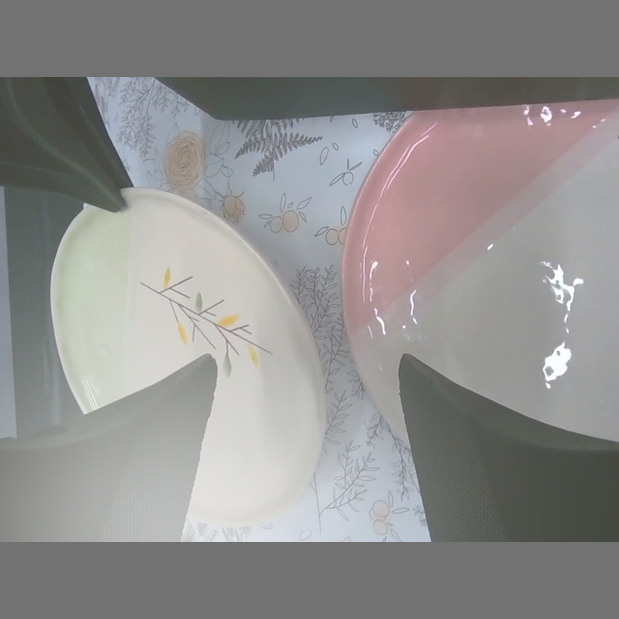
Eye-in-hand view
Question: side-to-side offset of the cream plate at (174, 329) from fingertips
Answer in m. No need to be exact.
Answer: Left: 0.08 meters.

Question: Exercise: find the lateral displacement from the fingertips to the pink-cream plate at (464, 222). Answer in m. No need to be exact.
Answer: Right: 0.07 meters.

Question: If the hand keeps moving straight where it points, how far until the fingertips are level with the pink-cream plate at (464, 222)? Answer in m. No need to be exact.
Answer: About 0.06 meters.

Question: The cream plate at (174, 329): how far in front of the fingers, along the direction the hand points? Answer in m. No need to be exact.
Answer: About 0.05 meters.

